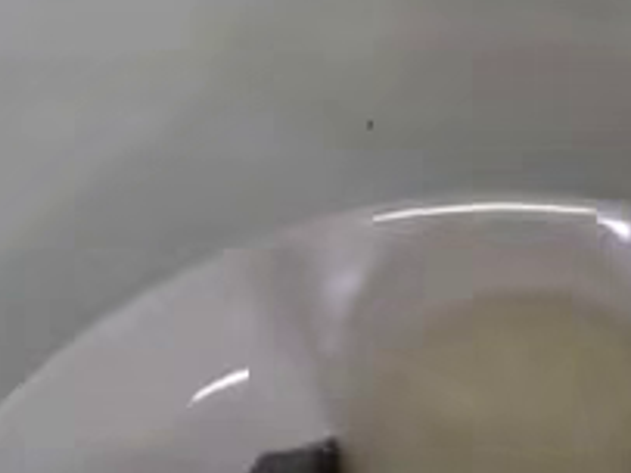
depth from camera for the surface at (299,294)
Maybe 23.9 cm.

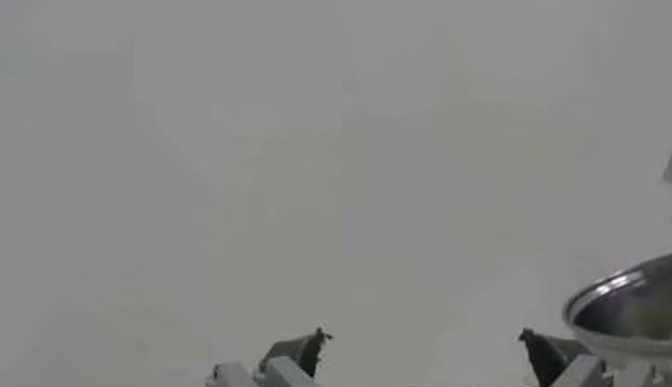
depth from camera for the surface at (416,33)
Maybe 65.1 cm.

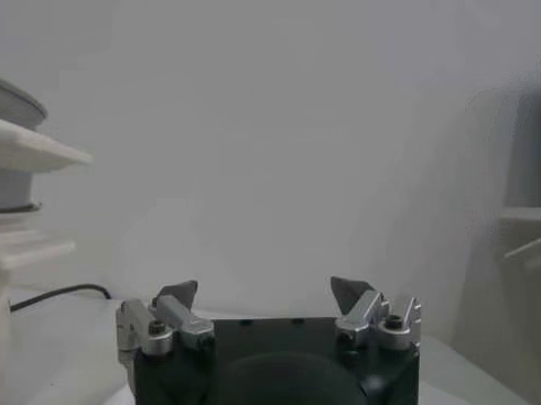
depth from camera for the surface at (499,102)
Maybe 61.2 cm.

